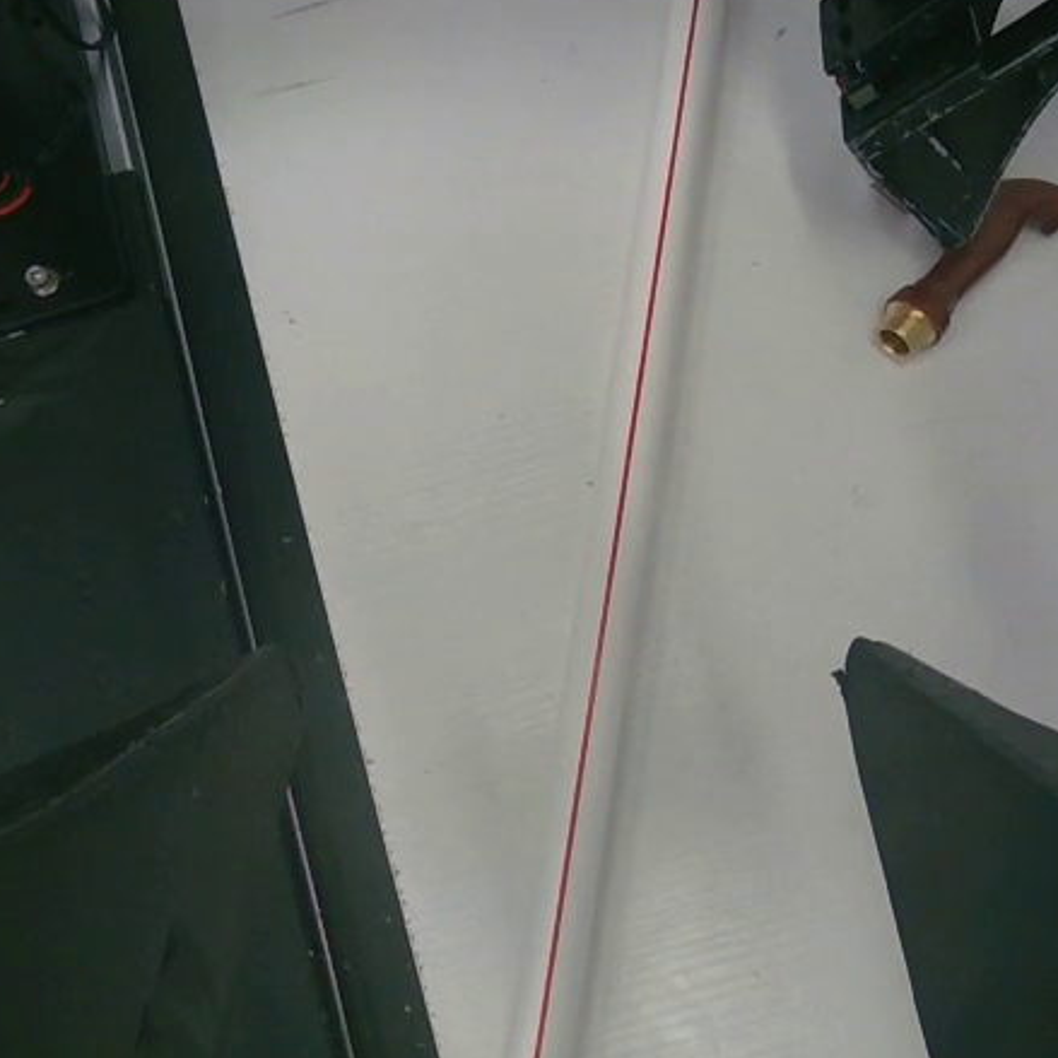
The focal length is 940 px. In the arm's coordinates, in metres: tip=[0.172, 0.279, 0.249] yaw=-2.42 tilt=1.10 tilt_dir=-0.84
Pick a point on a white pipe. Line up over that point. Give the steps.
White pipe: at (548, 1013)
Where the gripper would land: (588, 723)
Error right in the picture ≈ -0.015 m
Error up in the picture ≈ -0.107 m
Picture right, in the arm's axes = (cos(yaw), sin(yaw)) = (cos(-2.42), sin(-2.42)) = (-0.751, -0.661)
Picture up, in the arm's axes = (-sin(yaw), cos(yaw)) = (0.661, -0.751)
Move = error right * picture right + error up * picture up = -0.015 * (-0.751, -0.661) + (-0.107) * (0.661, -0.751) = (-0.059, 0.090) m
New position = tip + move = (0.172, 0.279) + (-0.059, 0.090) = (0.113, 0.369) m
Distance to move = sqrt((-0.059)^2 + 0.090^2) = 0.108 m
Already lined up (within 0.02 m)? 0.108 >= 0.02, so no
